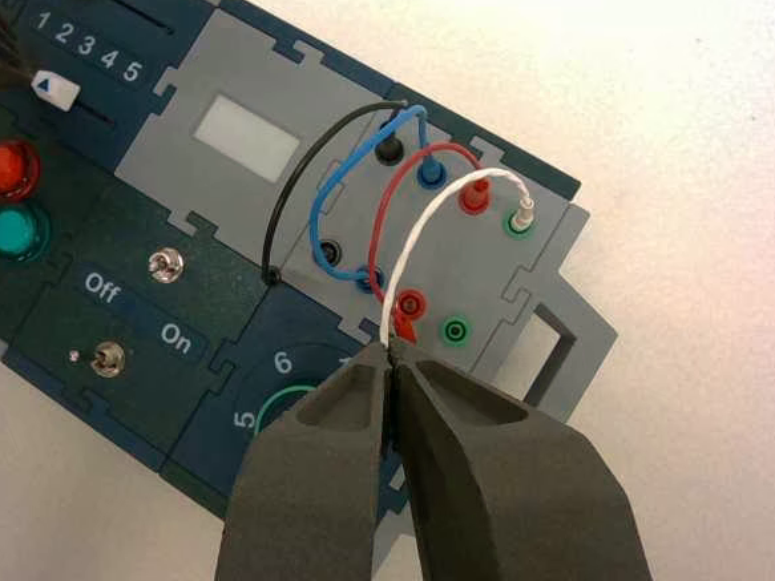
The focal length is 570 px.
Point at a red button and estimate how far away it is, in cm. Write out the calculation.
Pixel: (8, 161)
Endpoints: (9, 141), (9, 201)
Size in pixels = 201 - 141 = 60 px
Actual size ~ 3.0 cm
Depth = focal length * actual size / size in pixels = 570 * 3.0 / 60 = 28.5 cm
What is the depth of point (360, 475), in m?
0.074
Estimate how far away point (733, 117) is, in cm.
33.4
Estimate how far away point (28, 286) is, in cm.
28.2
